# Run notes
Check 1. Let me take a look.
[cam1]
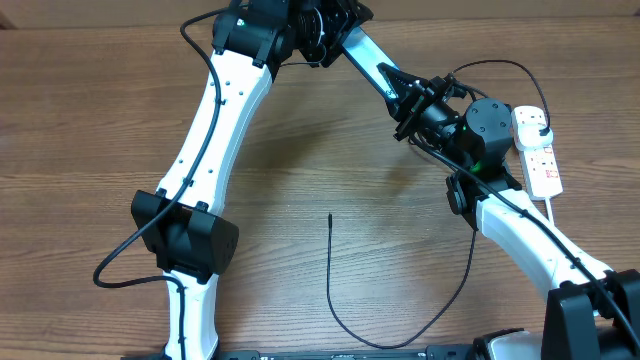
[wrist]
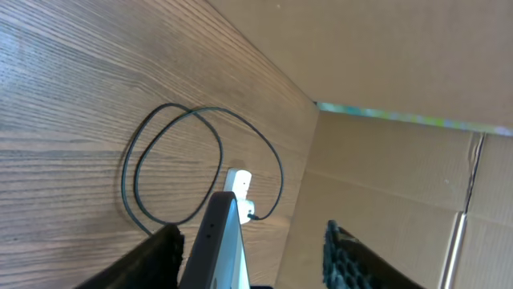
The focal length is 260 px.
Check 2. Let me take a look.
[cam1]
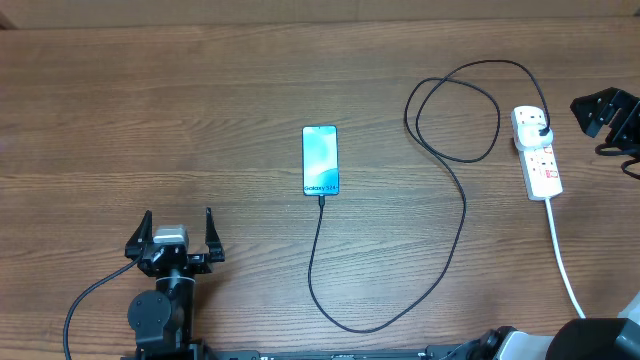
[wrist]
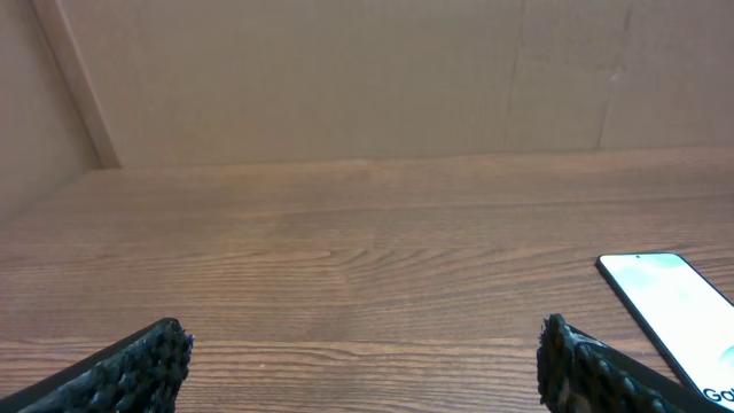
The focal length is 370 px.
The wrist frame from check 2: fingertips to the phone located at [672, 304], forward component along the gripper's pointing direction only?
Around 16.6 cm to go.
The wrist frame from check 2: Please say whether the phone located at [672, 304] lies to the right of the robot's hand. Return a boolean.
true
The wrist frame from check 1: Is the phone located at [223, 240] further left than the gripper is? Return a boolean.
true
